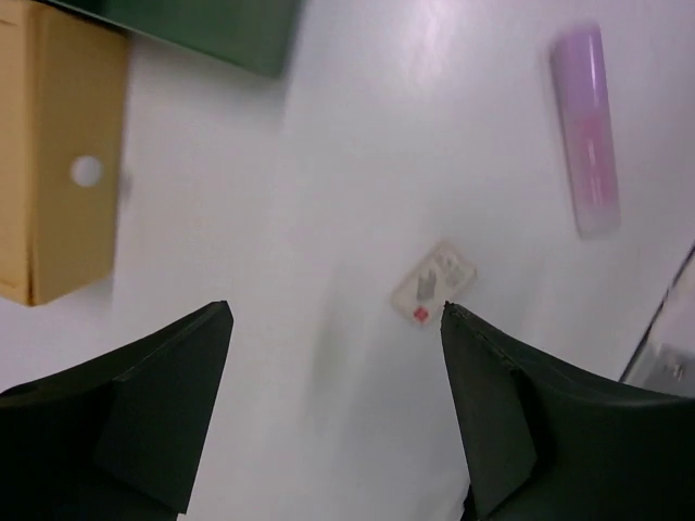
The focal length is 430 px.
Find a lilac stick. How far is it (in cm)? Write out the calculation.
Location: (586, 130)
Opposite edges: (573, 29), (597, 237)
Apparent size = sqrt((597 - 573)^2 + (237 - 29)^2) = 209 px
Actual size ≈ 12.2 cm
Distance from the camera = focal length * actual size / apparent size = 430 * 12.2 / 209 = 25.1 cm
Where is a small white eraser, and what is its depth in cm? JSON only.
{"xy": [432, 284], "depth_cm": 29.5}
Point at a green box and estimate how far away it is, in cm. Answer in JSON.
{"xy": [217, 33], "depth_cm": 28.0}
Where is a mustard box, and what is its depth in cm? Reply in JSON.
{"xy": [54, 163], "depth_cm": 26.6}
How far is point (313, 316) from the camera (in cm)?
32.4
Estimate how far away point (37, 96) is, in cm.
24.2
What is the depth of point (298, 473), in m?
0.37
